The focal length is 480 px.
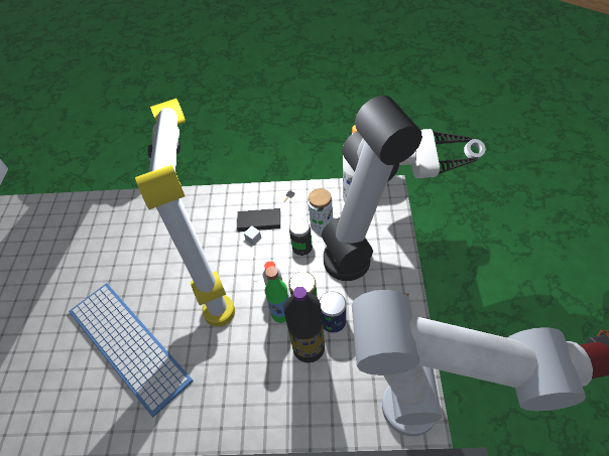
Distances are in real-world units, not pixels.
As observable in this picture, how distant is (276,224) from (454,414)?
0.982 metres

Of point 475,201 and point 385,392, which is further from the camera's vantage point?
point 475,201

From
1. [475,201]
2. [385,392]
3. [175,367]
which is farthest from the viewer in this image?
[475,201]

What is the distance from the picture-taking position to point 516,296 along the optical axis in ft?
6.701

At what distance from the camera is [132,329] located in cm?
136.5

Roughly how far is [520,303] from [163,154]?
163.9cm

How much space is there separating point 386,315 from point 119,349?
2.820 ft

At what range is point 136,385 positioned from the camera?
1268 millimetres

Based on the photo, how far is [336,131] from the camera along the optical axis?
2.732 m

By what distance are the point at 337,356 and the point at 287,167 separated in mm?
1472

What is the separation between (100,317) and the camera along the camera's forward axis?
4.579ft

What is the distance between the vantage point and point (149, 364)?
1299 mm

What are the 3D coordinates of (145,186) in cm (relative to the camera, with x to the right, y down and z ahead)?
(-30.1, -7.9, 91.8)

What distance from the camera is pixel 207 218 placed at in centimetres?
160.8

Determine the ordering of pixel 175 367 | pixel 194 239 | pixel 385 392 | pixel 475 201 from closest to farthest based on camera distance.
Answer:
1. pixel 194 239
2. pixel 385 392
3. pixel 175 367
4. pixel 475 201

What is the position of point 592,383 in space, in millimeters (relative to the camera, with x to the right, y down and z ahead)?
(1093, 589, 1807)

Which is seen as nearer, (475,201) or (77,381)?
(77,381)

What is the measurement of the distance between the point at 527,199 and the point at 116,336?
195.3 cm

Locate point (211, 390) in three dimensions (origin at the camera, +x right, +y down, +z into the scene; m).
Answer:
(-0.244, 0.425, 1.263)

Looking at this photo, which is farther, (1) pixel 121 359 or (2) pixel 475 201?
(2) pixel 475 201

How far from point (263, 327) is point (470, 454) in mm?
642

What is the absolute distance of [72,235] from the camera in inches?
63.29

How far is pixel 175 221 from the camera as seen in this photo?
1007 millimetres
